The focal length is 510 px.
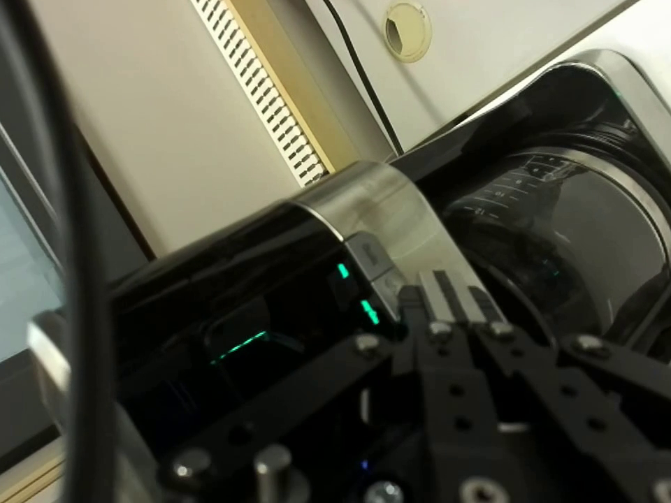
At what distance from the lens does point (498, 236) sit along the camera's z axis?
0.873 feet

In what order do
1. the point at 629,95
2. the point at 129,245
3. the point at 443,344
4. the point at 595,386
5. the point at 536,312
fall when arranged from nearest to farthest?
1. the point at 595,386
2. the point at 443,344
3. the point at 536,312
4. the point at 629,95
5. the point at 129,245

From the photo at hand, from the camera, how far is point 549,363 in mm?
113

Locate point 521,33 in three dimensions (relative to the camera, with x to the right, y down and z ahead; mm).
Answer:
(190, -222, 518)

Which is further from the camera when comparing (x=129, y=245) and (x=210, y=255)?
(x=129, y=245)

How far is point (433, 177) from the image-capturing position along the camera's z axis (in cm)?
30.4

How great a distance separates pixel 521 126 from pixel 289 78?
1.081ft

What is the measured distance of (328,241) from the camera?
176 millimetres

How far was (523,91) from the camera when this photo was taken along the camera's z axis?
1.122ft

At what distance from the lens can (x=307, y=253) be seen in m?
0.174

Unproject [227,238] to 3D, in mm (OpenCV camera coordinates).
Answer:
(-37, -4, 176)

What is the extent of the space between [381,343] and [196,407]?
0.063 metres

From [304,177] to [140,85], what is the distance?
0.672ft

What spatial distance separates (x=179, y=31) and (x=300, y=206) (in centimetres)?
51.4

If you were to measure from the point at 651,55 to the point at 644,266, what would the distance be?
13.9 cm

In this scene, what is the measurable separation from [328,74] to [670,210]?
1.542 ft

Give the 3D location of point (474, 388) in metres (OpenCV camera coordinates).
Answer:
(0.027, 0.026, 0.097)

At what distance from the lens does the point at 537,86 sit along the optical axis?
33.4cm

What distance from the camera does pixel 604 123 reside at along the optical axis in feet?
1.019

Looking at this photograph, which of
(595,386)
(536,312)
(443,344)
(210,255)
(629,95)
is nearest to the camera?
(595,386)

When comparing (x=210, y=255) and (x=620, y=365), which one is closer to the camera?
(x=620, y=365)

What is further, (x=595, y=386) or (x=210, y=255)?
(x=210, y=255)

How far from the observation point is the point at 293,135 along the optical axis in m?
0.603
